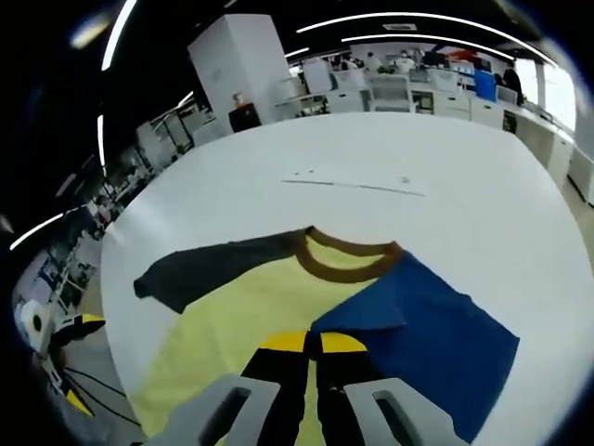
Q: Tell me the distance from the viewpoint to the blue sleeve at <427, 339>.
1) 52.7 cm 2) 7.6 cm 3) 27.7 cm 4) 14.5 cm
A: 4) 14.5 cm
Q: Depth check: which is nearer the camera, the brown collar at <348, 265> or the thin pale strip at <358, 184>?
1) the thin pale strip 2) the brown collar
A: 2) the brown collar
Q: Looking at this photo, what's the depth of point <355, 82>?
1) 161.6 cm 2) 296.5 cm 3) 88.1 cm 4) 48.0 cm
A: 1) 161.6 cm
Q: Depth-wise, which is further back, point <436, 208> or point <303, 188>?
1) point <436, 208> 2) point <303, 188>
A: 2) point <303, 188>
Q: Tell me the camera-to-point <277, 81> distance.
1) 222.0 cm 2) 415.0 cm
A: 1) 222.0 cm
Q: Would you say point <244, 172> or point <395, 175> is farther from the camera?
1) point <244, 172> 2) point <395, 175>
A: 1) point <244, 172>
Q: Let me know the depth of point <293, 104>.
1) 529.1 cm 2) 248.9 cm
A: 2) 248.9 cm
